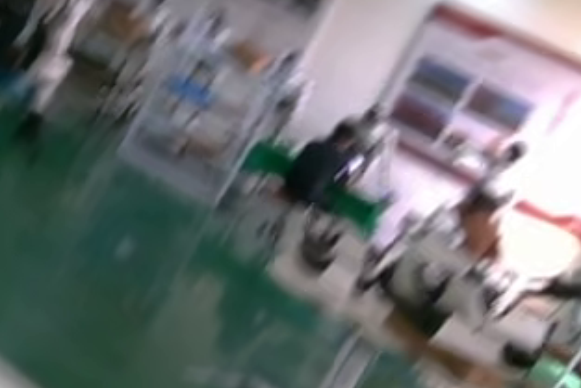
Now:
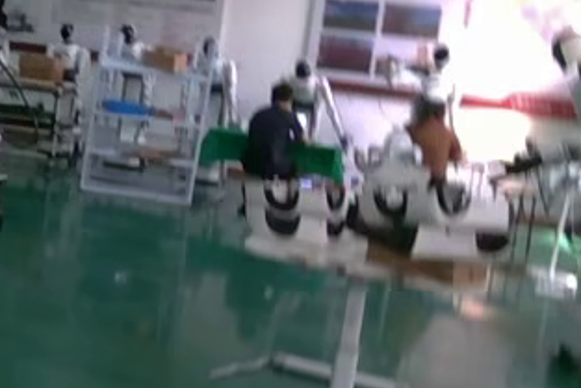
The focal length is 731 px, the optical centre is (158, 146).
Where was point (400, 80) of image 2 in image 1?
[462, 161]
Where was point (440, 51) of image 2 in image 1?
[517, 147]
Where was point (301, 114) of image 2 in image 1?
[355, 158]
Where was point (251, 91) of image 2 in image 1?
[314, 119]
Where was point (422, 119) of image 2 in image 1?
[471, 207]
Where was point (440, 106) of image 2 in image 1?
[494, 201]
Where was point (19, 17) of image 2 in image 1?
out of view
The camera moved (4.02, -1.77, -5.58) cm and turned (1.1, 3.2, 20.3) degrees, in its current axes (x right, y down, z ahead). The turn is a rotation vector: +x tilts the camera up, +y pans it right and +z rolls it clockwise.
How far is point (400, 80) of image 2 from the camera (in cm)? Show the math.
Match in image 1: (462, 161)
Lens distortion: small
Without the rotation = (462, 161) rotated by (-1.1, -3.2, -20.3) degrees = (405, 77)
Disparity in x = 405 − 400 = 5 px, too small to triangulate
Depth ≈ 535.2 cm
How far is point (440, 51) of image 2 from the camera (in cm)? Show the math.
Match in image 1: (517, 147)
Lens distortion: small
Without the rotation = (517, 147) rotated by (-1.1, -3.2, -20.3) degrees = (449, 46)
Disparity in x = 449 − 440 = 9 px, too small to triangulate
Depth ≈ 527.3 cm
